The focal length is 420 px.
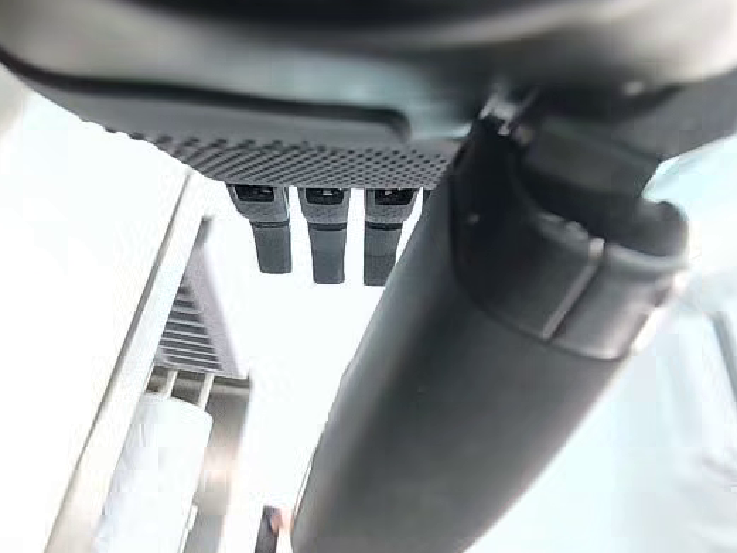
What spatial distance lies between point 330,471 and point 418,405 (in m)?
0.030

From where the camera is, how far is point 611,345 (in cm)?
5.0

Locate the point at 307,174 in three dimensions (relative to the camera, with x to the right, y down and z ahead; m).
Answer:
(-0.011, -0.019, 0.081)

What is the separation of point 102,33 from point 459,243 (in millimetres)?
43

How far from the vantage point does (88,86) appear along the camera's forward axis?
48 mm

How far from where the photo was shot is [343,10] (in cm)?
4.0

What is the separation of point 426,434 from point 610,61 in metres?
0.050

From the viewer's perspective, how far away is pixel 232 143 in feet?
0.207

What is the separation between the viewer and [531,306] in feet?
0.160

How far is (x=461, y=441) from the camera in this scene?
0.197 ft

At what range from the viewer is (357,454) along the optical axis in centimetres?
7.0

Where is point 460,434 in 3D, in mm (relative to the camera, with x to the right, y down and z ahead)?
(13, 23, 60)

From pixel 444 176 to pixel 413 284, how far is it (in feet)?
0.047

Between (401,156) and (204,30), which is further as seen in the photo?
(401,156)

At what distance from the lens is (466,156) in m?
0.051

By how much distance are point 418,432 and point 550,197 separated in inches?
1.46

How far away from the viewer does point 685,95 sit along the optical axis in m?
0.046

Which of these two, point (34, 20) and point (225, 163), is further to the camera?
point (225, 163)

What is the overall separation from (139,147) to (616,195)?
0.459 feet

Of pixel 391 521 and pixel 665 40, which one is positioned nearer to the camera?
pixel 665 40

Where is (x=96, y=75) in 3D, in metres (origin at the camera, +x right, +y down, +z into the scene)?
(-0.029, -0.021, 0.046)
